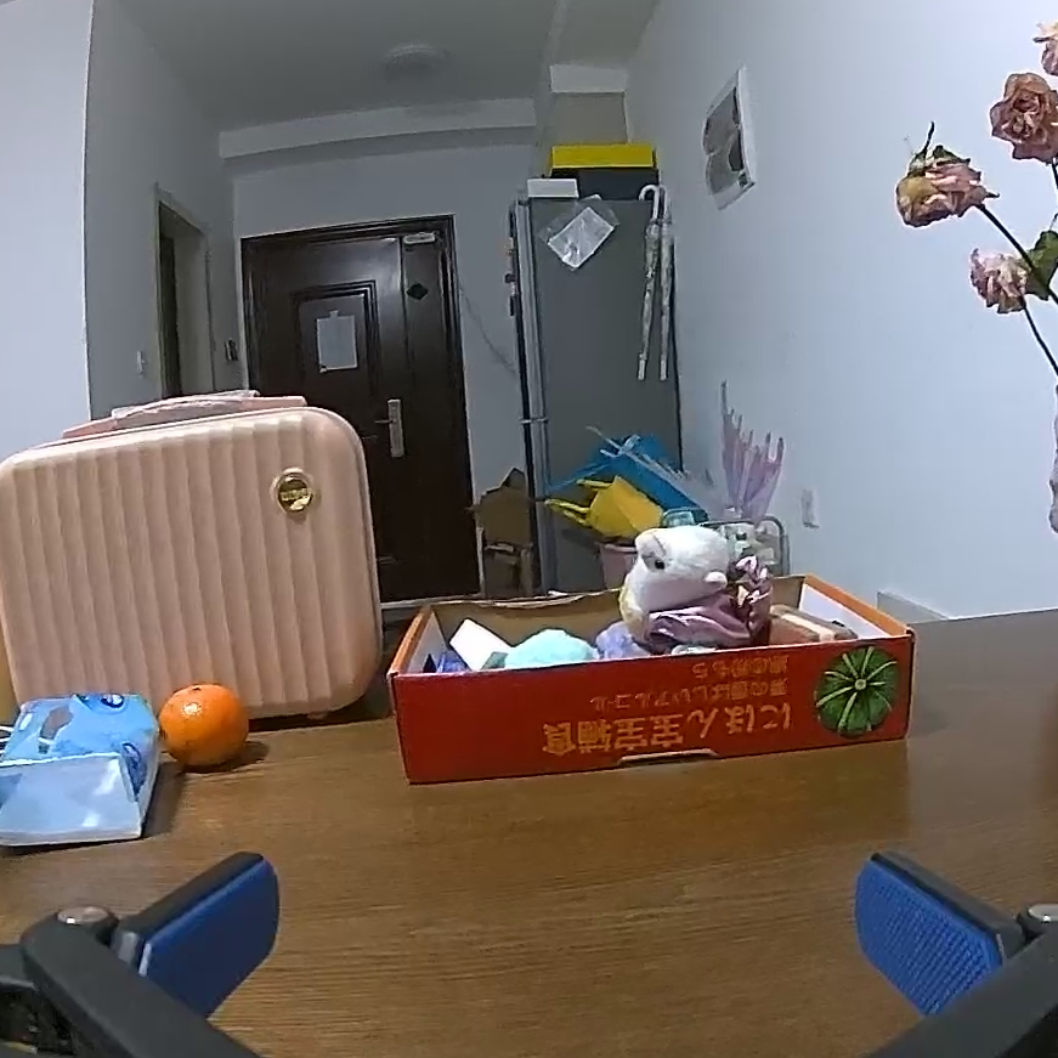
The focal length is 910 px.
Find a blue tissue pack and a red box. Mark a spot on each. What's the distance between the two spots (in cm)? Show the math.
Blue tissue pack: at (72, 778), depth ≈ 46.9 cm
Red box: at (787, 695), depth ≈ 55.7 cm
Offset across the image ≈ 42.8 cm
Depth offset = 55.7 - 46.9 = 8.8 cm
Straight-line distance = √(offset across the image² + depth offset²) = √(42.8² + 8.8²) = 43.7 cm
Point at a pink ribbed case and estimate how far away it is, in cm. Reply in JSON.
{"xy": [152, 564], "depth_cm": 63.0}
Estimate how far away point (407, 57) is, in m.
3.52
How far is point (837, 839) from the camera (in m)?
0.45
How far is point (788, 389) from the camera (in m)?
2.19
